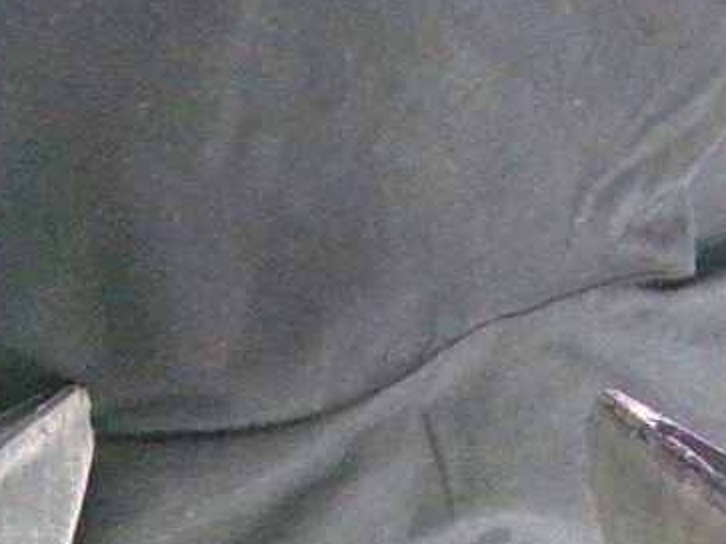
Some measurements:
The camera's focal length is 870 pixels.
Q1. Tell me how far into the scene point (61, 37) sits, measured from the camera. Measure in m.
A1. 0.126 m.

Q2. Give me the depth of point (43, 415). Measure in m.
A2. 0.127 m.

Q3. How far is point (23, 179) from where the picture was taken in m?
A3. 0.128 m.

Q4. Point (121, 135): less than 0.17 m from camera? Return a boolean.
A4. True

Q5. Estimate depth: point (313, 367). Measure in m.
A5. 0.164 m.

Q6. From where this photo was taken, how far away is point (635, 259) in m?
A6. 0.204 m.

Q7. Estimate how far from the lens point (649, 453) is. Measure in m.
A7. 0.118 m.

